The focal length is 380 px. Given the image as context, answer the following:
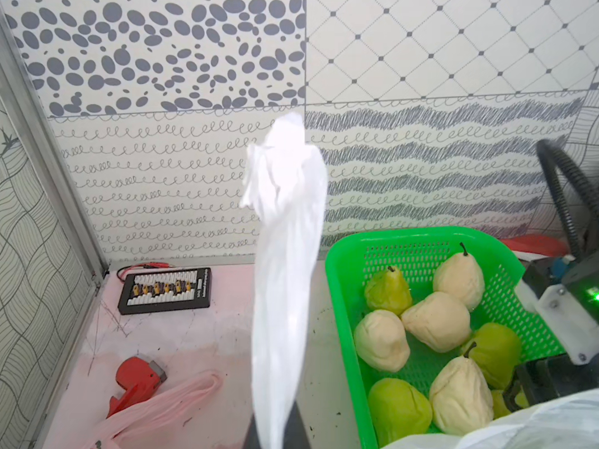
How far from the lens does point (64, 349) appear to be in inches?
23.67

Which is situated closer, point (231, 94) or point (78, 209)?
point (231, 94)

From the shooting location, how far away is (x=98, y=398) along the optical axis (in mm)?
489

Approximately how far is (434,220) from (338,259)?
0.784ft

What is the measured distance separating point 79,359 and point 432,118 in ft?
2.010

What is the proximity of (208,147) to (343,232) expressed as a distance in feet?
0.927

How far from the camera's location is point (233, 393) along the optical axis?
0.502 metres

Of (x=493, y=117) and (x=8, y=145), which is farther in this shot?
(x=493, y=117)

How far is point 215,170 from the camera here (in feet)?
1.958

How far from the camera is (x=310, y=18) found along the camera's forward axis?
0.473 meters

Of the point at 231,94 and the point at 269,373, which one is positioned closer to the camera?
the point at 269,373

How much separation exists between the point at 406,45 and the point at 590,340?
37.4 cm

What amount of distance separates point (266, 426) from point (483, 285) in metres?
0.557

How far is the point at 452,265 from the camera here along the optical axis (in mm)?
555

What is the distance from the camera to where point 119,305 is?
0.581 meters

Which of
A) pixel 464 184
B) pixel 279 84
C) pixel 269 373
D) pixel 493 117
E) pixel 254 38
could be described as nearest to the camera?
pixel 269 373

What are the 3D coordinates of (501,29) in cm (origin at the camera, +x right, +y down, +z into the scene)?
(26.5, -24.1, 50.3)

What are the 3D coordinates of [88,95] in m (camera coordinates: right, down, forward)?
(-0.299, -0.170, 0.508)

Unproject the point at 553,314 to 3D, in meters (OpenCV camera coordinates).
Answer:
(0.209, 0.069, 0.329)

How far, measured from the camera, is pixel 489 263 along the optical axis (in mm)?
570

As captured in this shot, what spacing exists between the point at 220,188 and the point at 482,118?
0.417 meters

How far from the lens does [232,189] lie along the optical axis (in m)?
0.621

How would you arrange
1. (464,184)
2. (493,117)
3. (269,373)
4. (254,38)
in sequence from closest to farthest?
(269,373), (254,38), (493,117), (464,184)
